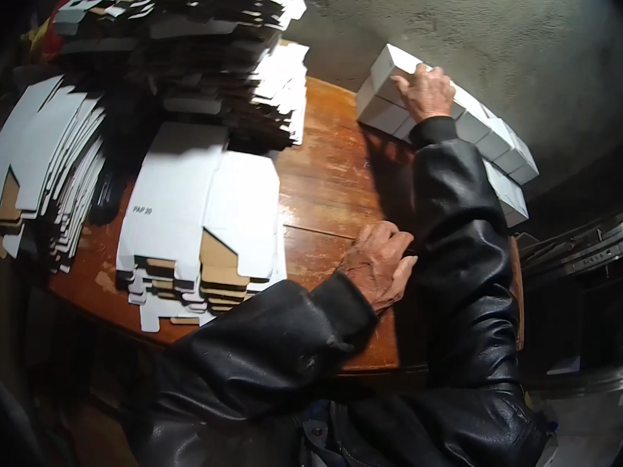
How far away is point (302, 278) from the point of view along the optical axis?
32.4 centimetres

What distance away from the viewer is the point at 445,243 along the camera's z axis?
263 mm

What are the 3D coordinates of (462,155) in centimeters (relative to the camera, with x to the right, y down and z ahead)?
(18.9, -9.9, 24.7)

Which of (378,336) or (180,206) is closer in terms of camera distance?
(180,206)

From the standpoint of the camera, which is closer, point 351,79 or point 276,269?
point 276,269

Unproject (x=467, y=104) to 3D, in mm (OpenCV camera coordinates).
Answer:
(343, -289, 391)

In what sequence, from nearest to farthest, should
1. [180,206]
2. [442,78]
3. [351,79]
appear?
[180,206] < [442,78] < [351,79]

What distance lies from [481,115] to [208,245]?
62.2 cm

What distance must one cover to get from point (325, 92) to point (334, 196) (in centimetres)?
28.3

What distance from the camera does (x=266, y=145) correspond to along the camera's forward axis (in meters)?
0.390

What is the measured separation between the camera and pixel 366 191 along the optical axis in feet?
1.364

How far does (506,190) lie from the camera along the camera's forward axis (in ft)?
1.574

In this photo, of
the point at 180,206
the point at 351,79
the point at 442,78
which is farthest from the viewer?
the point at 351,79

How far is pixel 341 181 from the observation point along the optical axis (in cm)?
40.8

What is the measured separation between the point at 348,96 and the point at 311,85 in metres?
0.093

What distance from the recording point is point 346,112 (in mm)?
482

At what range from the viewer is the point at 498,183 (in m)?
0.472

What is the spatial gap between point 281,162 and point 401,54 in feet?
1.147

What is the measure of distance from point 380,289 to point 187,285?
221mm

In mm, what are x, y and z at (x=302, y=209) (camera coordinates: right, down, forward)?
(-13, -36, 361)

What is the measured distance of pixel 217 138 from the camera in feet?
1.063

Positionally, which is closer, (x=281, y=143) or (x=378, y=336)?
(x=378, y=336)

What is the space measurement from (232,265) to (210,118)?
24.4cm
